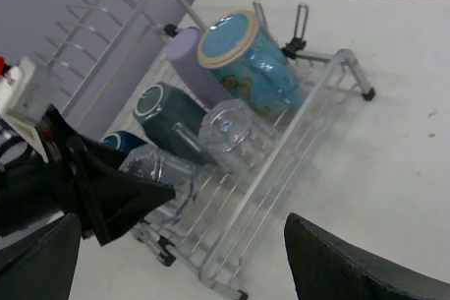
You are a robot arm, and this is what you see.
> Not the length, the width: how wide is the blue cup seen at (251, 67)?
74 mm
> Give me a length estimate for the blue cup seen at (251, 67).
134 mm
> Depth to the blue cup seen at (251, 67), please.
430 mm
